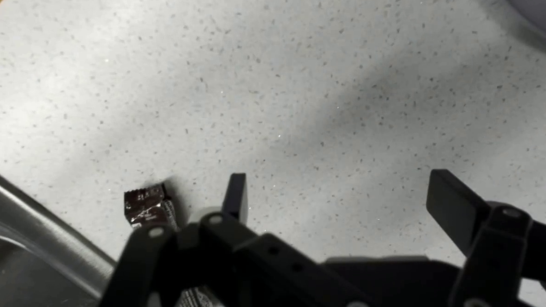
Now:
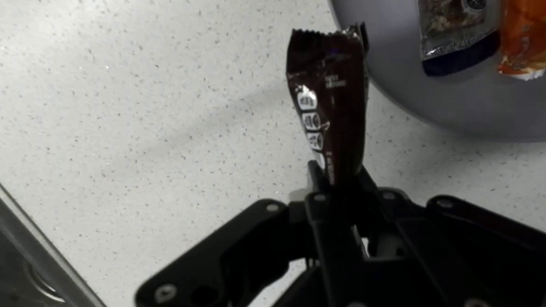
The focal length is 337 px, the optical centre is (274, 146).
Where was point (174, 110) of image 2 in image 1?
[301, 118]
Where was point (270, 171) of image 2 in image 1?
[412, 156]
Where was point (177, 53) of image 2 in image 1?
[300, 54]
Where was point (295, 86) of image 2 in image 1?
moved
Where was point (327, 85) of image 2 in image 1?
moved
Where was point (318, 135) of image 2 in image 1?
moved
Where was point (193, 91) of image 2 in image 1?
[320, 91]
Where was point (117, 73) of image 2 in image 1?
[234, 95]
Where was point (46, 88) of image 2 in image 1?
[155, 134]
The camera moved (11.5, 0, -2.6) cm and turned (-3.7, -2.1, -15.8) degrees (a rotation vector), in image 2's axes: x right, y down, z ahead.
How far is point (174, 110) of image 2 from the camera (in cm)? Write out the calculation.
Match in image 1: (301, 118)
Lens distortion: small
Without the rotation = (301, 118) rotated by (3.7, 2.1, 15.8) degrees = (323, 106)
Shift in x = 323 - 174 = 149 px
Pixels from centre = 323 - 274 = 49 px
Depth = (focal length * move right - pixels from centre * move ahead) / shift = (337 * 11.5 - 49 * (-2.6)) / 149 = (3875.5 - (-127.4)) / 149 = 4002.9 / 149 = 26.9 cm
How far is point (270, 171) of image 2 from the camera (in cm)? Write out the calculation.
Match in image 1: (412, 156)
Lens distortion: small
Without the rotation = (412, 156) rotated by (3.7, 2.1, 15.8) degrees = (421, 174)
Shift in x = 421 - 270 = 151 px
Pixels from centre = 421 - 274 = 147 px
Depth = (focal length * move right - pixels from centre * move ahead) / shift = (337 * 11.5 - 147 * (-2.6)) / 151 = (3875.5 - (-382.2)) / 151 = 4257.7 / 151 = 28.2 cm
